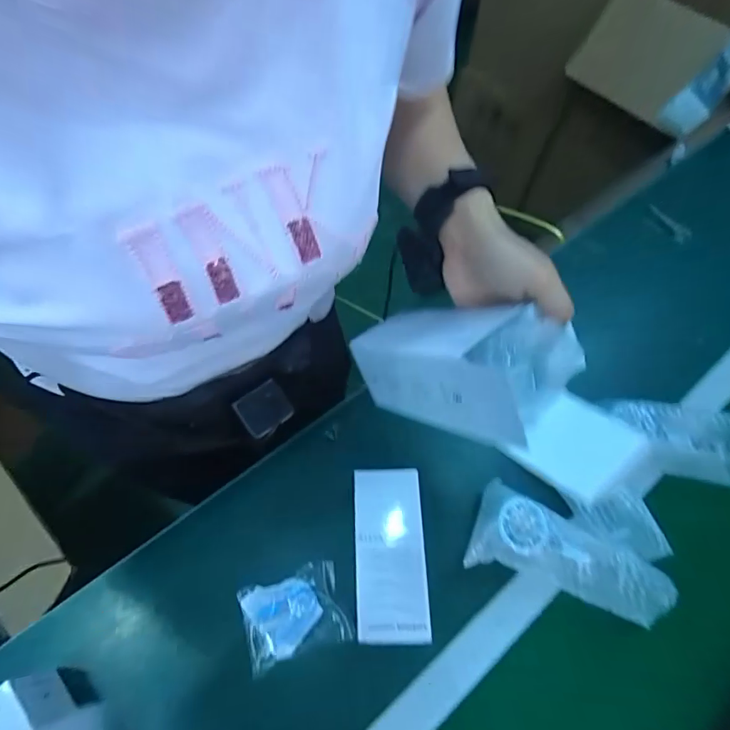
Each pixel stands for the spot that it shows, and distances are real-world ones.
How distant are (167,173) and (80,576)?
0.814 m

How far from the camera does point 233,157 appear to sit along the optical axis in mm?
202

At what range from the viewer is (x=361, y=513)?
0.470 m

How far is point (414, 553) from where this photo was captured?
449 millimetres

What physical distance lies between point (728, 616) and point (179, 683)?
2.334ft

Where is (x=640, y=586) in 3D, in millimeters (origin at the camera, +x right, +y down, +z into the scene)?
(278, 223, 437)

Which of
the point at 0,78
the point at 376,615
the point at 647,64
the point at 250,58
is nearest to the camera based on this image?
the point at 0,78

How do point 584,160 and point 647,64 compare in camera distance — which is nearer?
point 647,64

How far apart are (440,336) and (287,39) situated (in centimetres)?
20.8

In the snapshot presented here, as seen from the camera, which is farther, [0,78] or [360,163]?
[360,163]

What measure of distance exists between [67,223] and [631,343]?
0.828m

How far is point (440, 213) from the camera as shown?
0.350 metres

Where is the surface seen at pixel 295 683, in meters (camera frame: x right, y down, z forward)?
(-0.084, 0.386, 0.524)

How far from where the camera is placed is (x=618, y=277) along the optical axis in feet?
2.651

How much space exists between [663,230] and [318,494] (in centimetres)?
75.3

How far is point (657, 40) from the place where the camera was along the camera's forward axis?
1.026 m

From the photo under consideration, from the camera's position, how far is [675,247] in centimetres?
77.3

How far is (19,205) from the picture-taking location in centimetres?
15.7

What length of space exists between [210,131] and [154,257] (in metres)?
0.061

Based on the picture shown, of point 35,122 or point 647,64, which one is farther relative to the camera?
point 647,64

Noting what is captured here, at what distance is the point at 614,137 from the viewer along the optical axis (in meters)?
1.216

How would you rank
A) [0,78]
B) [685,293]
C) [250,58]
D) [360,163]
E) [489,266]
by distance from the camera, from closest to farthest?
[0,78] < [250,58] < [360,163] < [489,266] < [685,293]

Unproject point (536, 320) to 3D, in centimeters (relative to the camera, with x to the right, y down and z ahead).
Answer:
(12.2, -3.1, 30.7)
